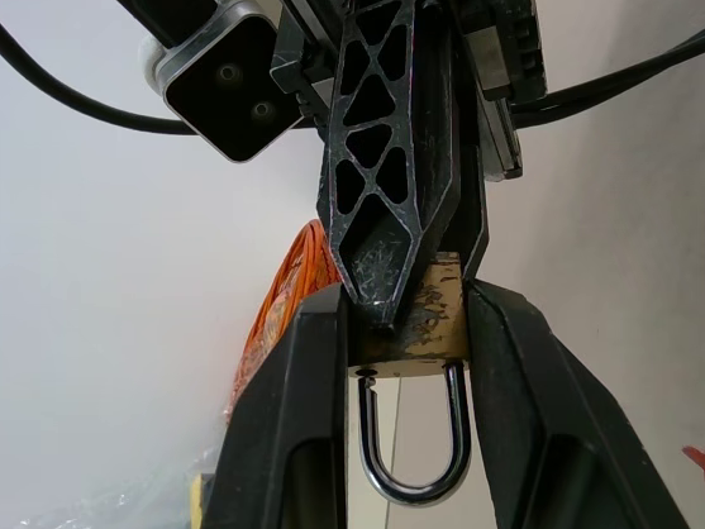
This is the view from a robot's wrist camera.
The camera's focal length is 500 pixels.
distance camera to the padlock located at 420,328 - 8.8 centimeters
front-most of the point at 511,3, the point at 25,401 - The point at 511,3
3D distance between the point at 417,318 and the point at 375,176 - 2.8 centimeters
